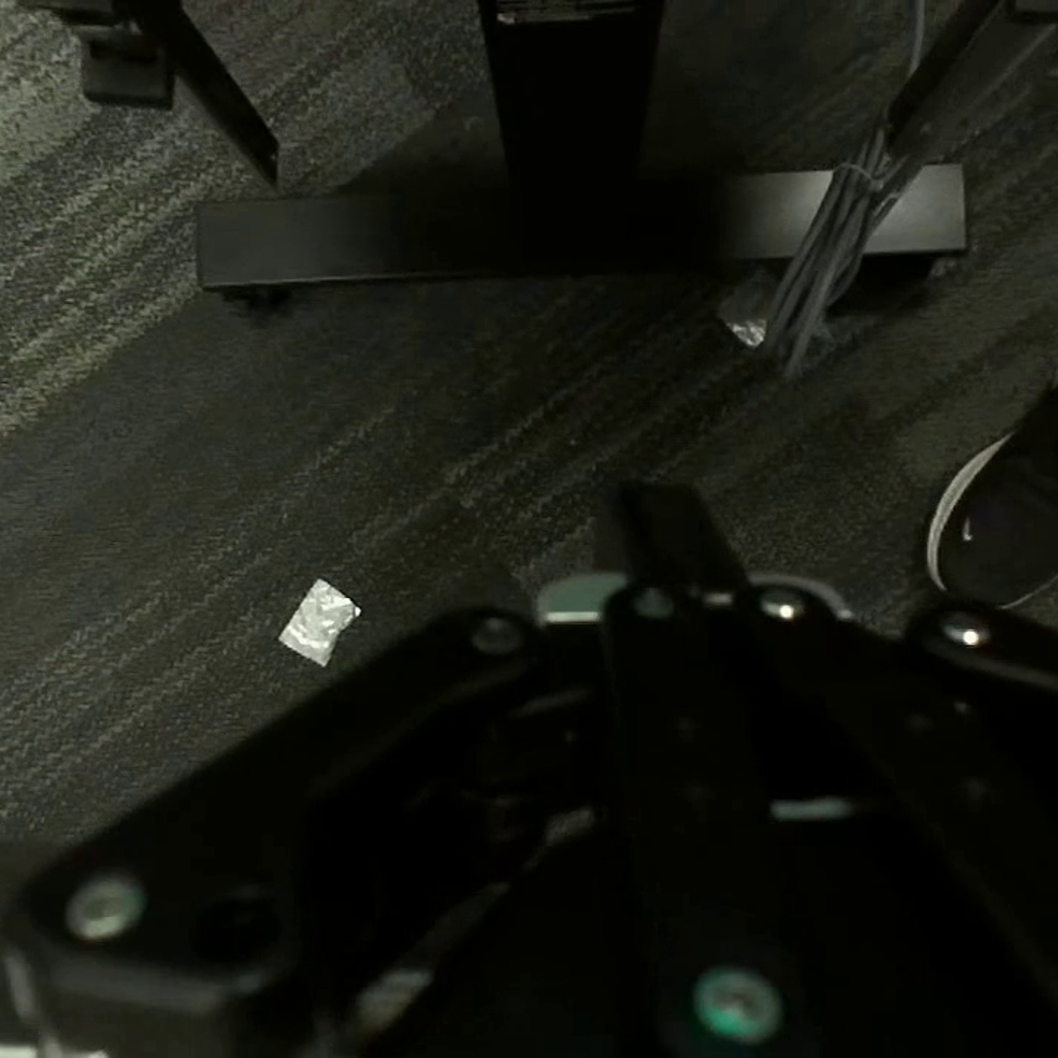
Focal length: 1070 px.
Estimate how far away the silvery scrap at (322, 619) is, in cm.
95.6
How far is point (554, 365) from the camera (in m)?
0.934
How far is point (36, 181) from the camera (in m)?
0.967
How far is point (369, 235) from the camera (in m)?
0.881
